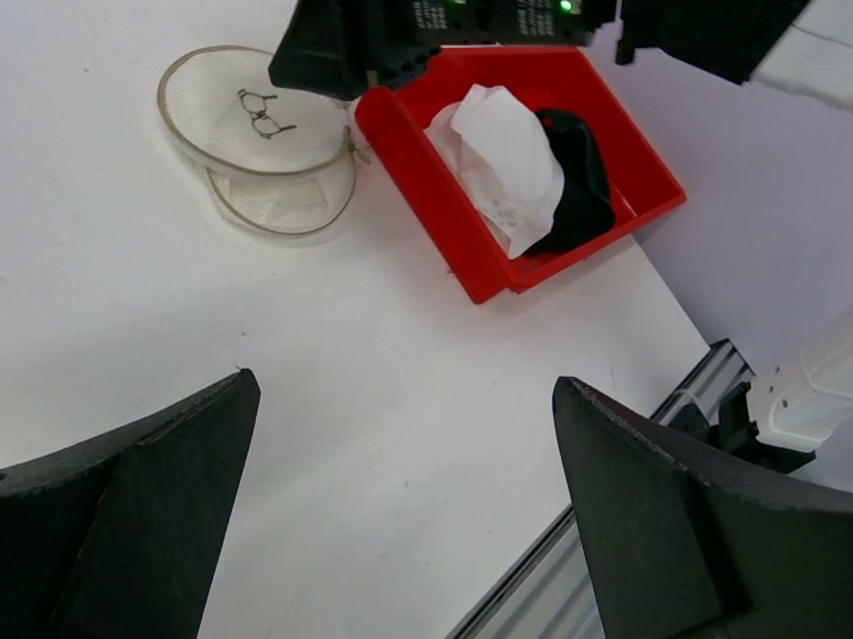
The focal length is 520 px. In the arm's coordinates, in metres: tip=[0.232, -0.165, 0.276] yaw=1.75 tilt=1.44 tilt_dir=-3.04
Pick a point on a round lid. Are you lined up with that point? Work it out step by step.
Round lid: pixel (237, 123)
Where the gripper would land if it went straight down: (222, 524)
Error right in the picture ≈ -0.061 m, after correcting for the viewing angle (in raw pixels, the point is right of the landing spot)
Error up in the picture ≈ 0.325 m
Picture right, in the arm's axes = (cos(yaw), sin(yaw)) = (cos(1.75), sin(1.75)) = (-0.178, 0.984)
Picture up, in the arm's axes = (-sin(yaw), cos(yaw)) = (-0.984, -0.178)
Move = error right × picture right + error up × picture up = -0.061 × (-0.178, 0.984) + 0.325 × (-0.984, -0.178) = (-0.309, -0.118) m
New position = tip + move = (0.232, -0.165) + (-0.309, -0.118) = (-0.077, -0.283) m
Length of the move = √((-0.309)² + (-0.118)²) = 0.331 m
Lined up (within 0.02 m)? 0.331 ≥ 0.02, so no
